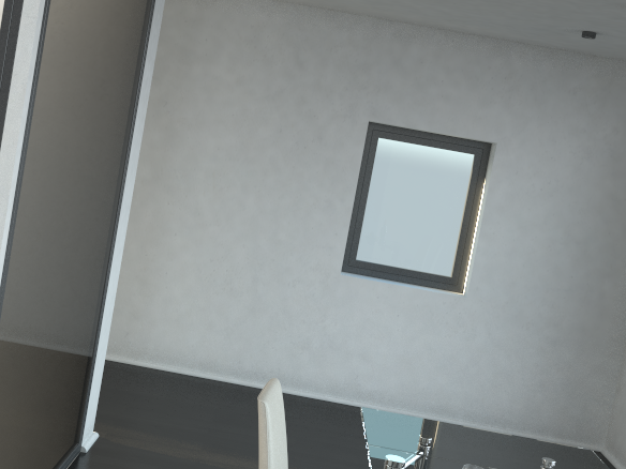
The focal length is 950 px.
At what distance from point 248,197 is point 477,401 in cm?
217

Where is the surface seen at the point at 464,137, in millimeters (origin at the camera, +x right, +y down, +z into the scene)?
(1056, -677, 6664)

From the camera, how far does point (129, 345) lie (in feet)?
22.2

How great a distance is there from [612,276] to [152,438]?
3.41 meters

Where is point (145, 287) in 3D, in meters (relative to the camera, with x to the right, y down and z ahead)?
(-1.19, 0.38, 6.73)

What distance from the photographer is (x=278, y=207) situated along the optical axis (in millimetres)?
6681

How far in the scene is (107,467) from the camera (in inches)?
185

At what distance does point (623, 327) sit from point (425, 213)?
1.58 meters

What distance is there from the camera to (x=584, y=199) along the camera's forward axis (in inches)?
262

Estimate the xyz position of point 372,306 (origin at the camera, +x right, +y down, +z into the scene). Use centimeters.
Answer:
(42, 51, 674)

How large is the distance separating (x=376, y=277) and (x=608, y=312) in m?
1.63

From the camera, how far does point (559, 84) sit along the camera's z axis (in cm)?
660

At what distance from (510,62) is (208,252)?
248 cm

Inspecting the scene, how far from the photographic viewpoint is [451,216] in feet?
22.6

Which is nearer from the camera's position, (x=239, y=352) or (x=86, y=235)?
(x=86, y=235)

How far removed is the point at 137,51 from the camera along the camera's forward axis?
14.7 feet

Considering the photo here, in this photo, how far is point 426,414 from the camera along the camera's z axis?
679 cm

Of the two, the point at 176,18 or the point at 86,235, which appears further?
the point at 176,18

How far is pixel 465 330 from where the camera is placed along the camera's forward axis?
22.1ft

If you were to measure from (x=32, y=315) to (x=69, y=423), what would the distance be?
116cm

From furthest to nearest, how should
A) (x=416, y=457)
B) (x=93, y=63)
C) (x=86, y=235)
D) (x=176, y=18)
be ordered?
(x=176, y=18), (x=86, y=235), (x=93, y=63), (x=416, y=457)

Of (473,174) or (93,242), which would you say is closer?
(93,242)

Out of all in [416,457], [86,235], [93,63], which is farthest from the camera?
[86,235]
